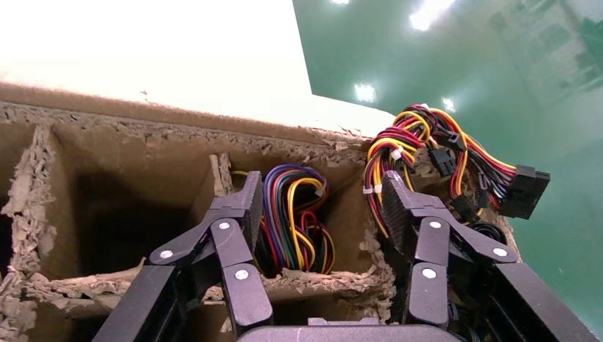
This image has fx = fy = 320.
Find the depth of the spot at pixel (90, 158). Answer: 0.181 m
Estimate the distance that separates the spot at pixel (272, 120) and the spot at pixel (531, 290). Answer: 0.149 m
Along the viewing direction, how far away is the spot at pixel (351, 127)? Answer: 0.224 m
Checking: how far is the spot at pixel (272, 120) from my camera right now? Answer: 0.195 m
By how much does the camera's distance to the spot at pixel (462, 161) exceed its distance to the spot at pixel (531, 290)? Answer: 0.151 m
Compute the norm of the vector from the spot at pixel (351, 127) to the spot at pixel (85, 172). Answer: 0.171 m
